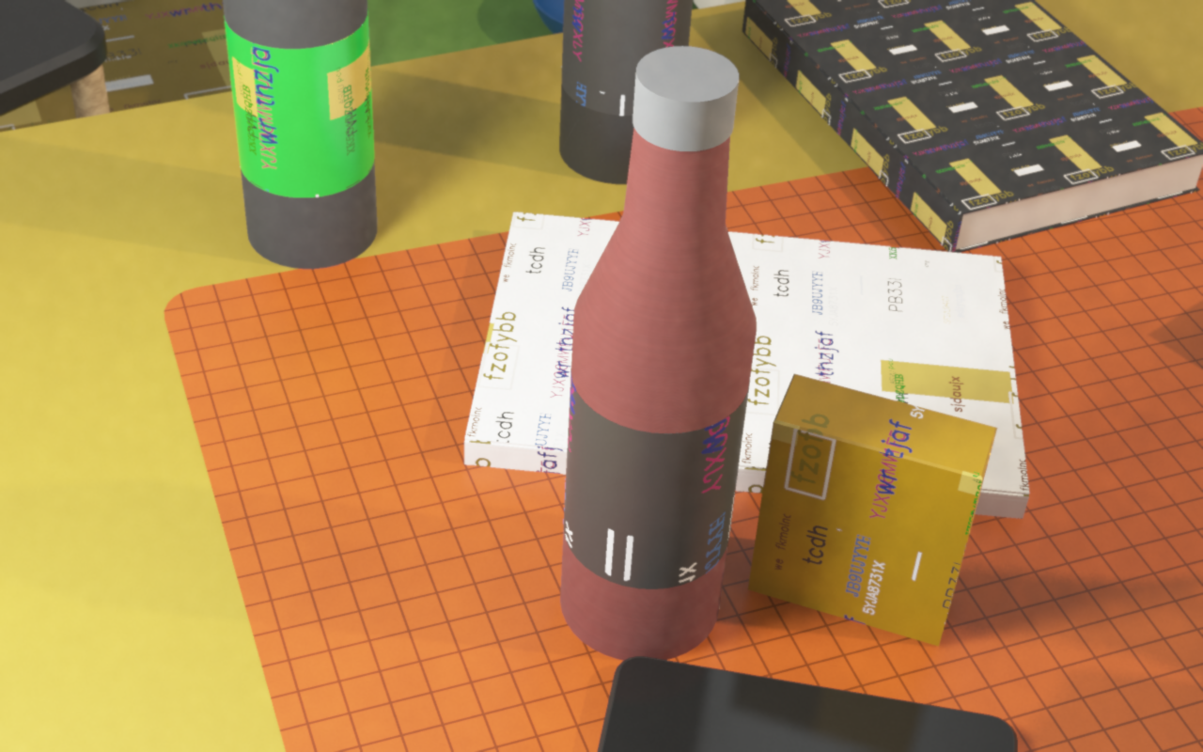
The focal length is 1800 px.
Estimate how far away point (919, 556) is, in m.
0.641
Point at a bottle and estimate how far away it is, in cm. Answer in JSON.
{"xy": [660, 379], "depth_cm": 56.4}
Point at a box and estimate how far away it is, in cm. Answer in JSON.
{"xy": [867, 507], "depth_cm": 63.5}
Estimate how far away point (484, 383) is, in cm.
74.4
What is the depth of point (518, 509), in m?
0.710
